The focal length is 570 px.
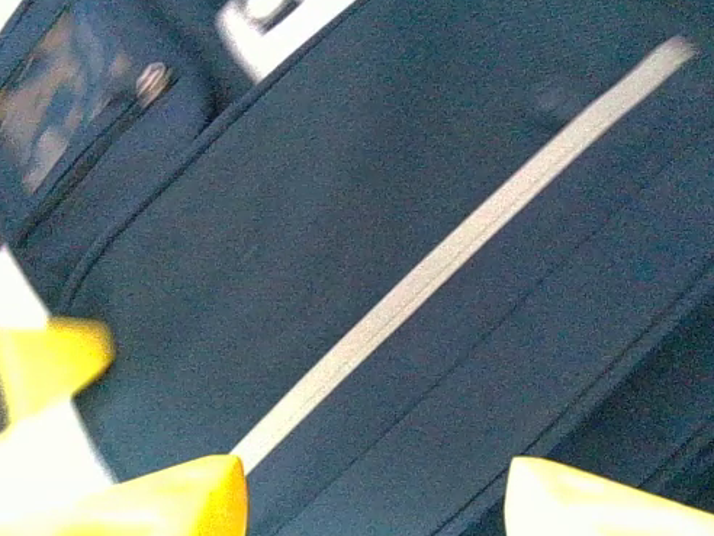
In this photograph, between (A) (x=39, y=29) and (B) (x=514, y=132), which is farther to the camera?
(A) (x=39, y=29)

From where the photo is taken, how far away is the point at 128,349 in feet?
0.712

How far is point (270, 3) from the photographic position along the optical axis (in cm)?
24.8

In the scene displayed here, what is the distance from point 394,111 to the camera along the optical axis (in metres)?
0.196

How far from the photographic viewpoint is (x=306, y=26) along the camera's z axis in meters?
0.234

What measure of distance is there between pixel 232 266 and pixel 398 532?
0.358 ft

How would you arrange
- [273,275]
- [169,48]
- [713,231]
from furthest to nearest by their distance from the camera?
[169,48], [273,275], [713,231]

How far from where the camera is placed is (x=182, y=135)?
24.8cm

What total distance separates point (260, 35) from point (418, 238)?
12.6cm

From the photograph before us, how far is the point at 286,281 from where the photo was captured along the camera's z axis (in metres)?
0.205

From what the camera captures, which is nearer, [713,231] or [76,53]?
[713,231]

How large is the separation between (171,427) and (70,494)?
27.5 centimetres

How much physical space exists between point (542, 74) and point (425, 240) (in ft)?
0.205

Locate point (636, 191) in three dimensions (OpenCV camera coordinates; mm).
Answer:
(77, -21, 155)

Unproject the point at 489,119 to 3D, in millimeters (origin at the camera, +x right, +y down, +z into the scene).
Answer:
(42, -47, 181)

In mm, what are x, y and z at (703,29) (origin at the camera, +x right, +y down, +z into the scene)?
(98, -68, 159)

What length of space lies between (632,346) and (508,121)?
0.254 ft

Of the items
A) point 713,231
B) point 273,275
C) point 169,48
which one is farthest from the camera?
point 169,48

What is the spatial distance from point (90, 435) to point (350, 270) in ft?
0.384

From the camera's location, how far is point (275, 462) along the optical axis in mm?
185

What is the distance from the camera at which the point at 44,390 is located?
19.3 centimetres

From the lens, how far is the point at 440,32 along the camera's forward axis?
19.7 centimetres

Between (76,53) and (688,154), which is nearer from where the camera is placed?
(688,154)
